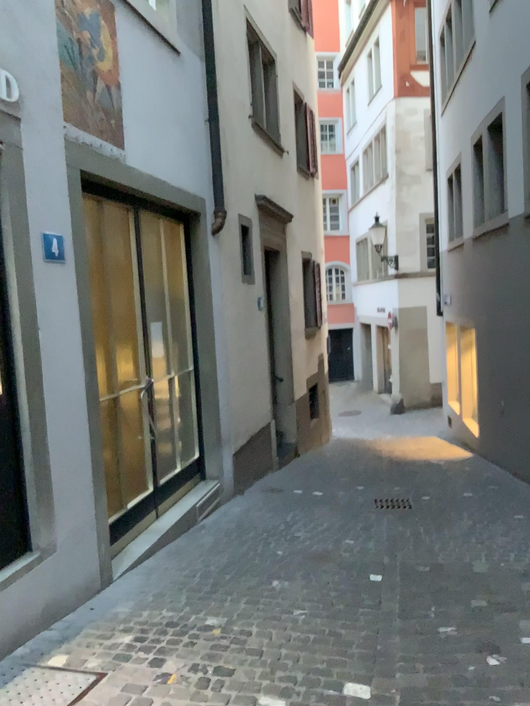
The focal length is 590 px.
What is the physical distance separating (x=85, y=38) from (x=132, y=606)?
3.42 metres

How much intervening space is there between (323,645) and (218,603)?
718 millimetres

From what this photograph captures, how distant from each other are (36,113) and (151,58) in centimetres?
177

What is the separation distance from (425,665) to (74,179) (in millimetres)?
3189

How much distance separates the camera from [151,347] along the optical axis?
4758mm

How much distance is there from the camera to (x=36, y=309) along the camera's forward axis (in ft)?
10.0

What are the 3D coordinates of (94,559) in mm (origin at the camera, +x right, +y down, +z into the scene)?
(-1008, 1274, 3523)

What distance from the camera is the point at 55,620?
124 inches

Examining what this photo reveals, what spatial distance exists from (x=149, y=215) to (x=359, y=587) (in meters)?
3.17

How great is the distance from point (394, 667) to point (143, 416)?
263cm

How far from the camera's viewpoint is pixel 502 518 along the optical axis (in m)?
4.91

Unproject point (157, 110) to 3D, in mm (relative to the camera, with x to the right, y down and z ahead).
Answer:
(-833, -1840, 4648)

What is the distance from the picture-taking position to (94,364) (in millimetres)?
3887

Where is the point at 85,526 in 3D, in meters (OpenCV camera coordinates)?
(-1.04, 1.06, 3.46)

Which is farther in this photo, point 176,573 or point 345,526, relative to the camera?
point 345,526

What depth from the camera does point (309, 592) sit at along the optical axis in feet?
11.6

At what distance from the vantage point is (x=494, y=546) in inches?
169

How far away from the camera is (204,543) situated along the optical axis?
14.6 feet

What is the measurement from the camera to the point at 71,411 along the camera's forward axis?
11.0 ft
